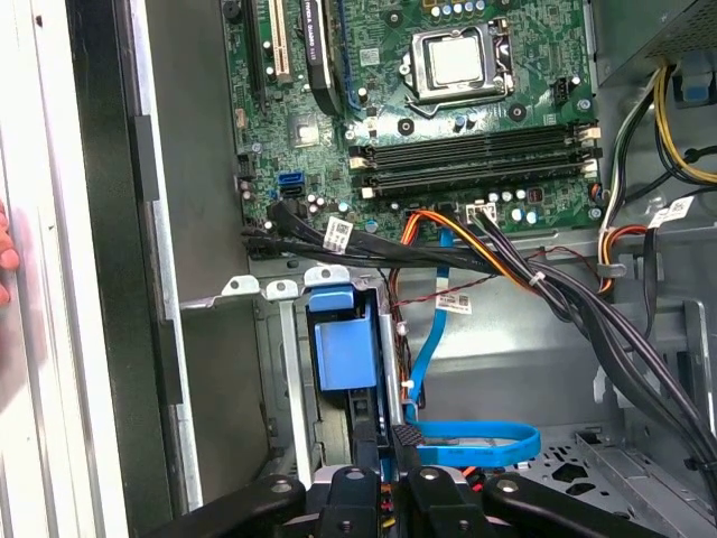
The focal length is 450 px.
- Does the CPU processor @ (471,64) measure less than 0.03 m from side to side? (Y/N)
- N
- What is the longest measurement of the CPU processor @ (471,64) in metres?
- 0.073 m
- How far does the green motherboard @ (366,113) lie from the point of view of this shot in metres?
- 0.308 m
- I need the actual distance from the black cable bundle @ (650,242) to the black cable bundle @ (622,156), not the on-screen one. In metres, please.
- 0.088 m
